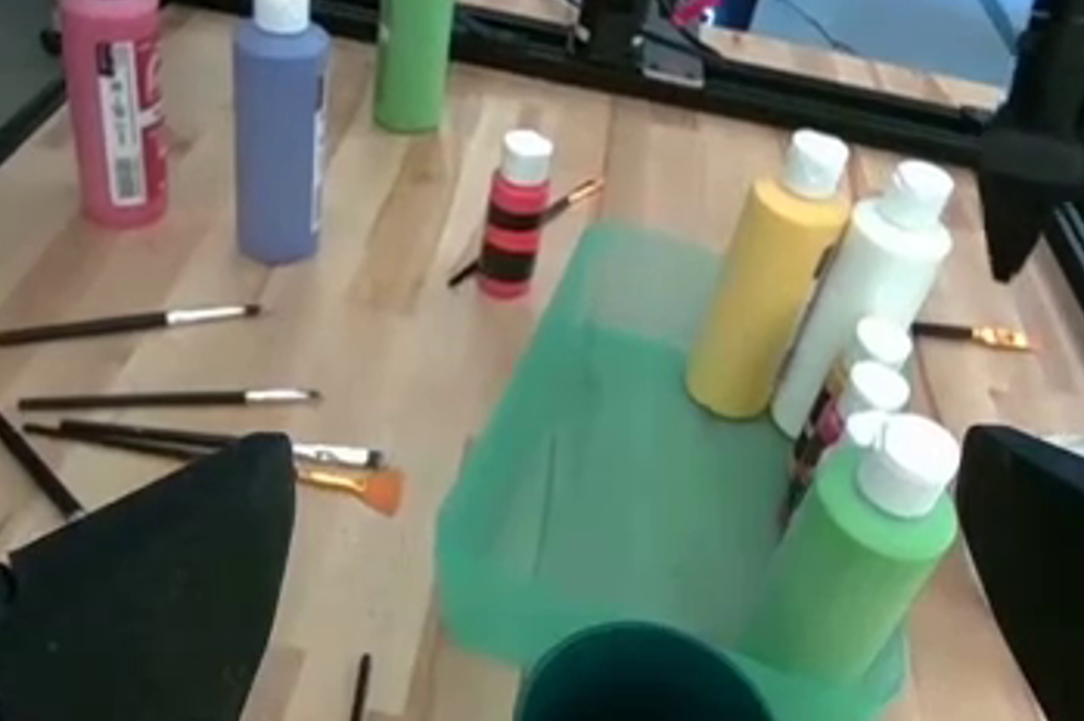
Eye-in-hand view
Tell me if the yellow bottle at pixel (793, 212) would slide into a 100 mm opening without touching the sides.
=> yes
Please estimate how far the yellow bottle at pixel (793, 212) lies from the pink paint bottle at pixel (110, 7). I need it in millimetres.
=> 359
